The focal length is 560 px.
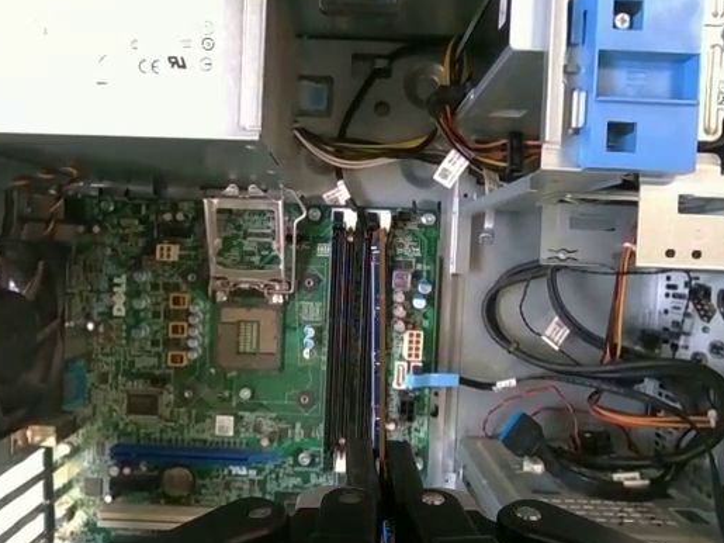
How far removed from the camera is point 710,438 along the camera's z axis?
272 millimetres

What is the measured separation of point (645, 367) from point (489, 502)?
122 millimetres

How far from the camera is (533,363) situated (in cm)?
35.5

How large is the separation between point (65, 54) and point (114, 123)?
3.2 centimetres

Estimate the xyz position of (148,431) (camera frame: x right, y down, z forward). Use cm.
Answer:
(-13.8, 10.3, 35.0)

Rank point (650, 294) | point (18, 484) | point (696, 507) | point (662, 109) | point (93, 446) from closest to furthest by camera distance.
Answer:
point (662, 109)
point (696, 507)
point (18, 484)
point (93, 446)
point (650, 294)

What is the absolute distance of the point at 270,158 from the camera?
0.805ft

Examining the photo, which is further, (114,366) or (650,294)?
(650,294)

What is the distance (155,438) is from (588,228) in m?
0.293

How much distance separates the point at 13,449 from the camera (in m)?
0.310

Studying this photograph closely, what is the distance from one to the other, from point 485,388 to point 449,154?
15.0cm

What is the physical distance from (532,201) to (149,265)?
0.229 meters

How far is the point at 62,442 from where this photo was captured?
0.347 metres

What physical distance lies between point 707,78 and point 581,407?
8.58 inches

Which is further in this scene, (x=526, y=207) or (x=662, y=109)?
(x=526, y=207)

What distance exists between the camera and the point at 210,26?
0.207 metres

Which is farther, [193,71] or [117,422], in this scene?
[117,422]

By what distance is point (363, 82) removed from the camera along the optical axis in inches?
14.19

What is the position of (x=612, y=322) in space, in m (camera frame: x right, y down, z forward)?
(0.140, 0.029, 0.314)

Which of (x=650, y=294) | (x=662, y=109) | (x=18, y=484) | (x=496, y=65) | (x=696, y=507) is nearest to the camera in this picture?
(x=662, y=109)

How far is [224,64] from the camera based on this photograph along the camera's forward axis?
20.8cm

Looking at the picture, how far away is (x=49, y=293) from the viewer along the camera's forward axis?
28.5cm

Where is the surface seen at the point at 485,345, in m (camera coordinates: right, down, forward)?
(0.081, 0.049, 0.369)
